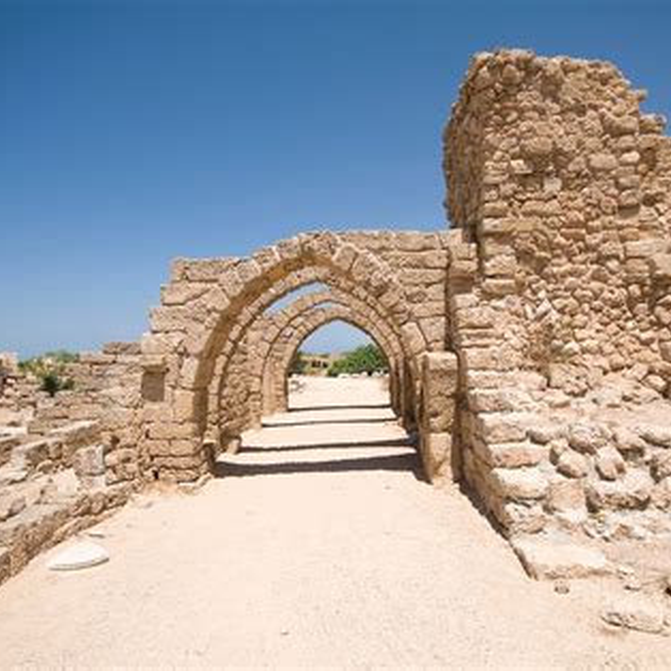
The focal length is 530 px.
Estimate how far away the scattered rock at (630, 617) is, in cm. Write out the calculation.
Endpoints: (601, 613), (667, 624)
Physical size ≈ 40.9 cm
Size in pixels = √((667 − 601)² + (624 − 613)²) = 67 px
Distance from the camera = focal length × physical size ÷ size in pixels = 530 × 40.9 ÷ 67 = 323.5 cm
